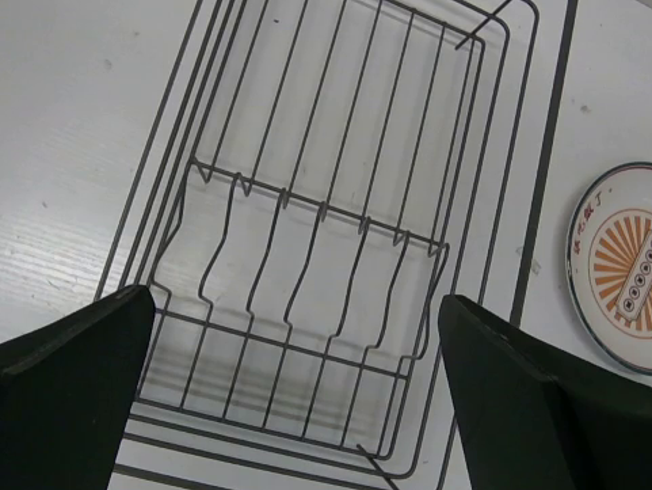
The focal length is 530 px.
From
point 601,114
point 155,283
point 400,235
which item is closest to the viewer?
point 155,283

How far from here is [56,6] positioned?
390 mm

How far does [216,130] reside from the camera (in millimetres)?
415

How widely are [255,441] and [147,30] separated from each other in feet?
1.068

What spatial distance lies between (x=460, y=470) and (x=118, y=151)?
1.224 ft

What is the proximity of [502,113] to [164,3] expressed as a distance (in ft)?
1.020

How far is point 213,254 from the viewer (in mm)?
403

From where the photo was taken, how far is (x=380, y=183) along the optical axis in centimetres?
45.1

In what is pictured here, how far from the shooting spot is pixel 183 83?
16.20 inches

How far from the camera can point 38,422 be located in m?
0.090

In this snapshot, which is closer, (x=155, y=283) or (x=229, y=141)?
(x=155, y=283)

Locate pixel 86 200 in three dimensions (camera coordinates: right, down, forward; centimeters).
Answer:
(-17.5, -3.3, 38.2)

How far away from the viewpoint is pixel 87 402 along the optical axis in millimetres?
109

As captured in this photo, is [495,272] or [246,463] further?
[495,272]

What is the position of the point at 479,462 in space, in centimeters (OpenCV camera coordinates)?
(3.2, 4.6, 11.4)

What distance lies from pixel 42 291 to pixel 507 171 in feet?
1.251

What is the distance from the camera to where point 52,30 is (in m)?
0.388

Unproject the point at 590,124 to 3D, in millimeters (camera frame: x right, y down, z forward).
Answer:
(260, -119, 526)

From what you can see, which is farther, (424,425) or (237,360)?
(424,425)

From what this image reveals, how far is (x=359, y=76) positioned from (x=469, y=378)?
14.80 inches

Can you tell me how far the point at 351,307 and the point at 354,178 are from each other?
10.6 centimetres

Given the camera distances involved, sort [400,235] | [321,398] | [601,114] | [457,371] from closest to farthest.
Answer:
[457,371]
[321,398]
[400,235]
[601,114]

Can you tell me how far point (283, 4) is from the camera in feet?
1.456
